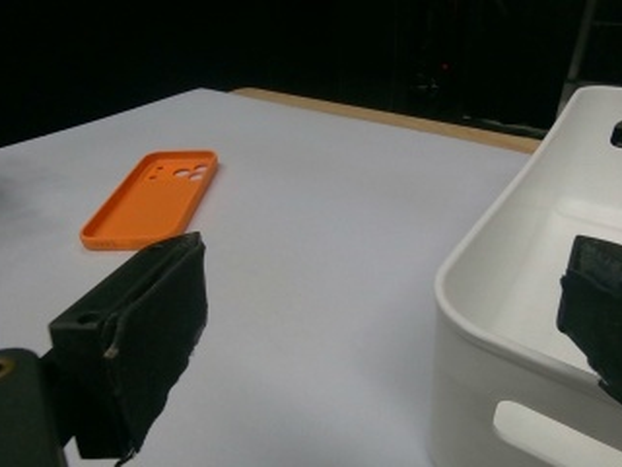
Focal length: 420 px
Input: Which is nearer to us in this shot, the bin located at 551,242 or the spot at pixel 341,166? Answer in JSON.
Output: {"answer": "bin located at 551,242"}
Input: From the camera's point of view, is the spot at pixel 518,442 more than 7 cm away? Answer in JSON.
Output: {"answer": true}
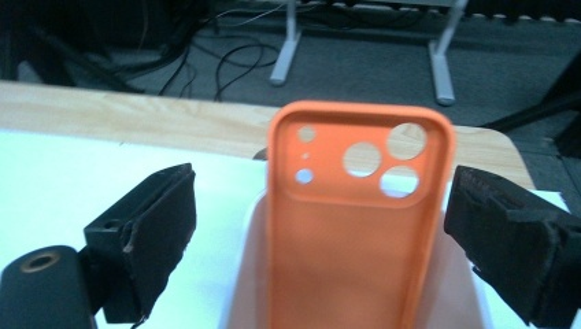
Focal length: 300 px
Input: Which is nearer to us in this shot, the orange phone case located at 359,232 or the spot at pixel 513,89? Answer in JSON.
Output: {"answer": "orange phone case located at 359,232"}
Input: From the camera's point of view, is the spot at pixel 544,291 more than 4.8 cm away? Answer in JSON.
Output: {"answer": true}
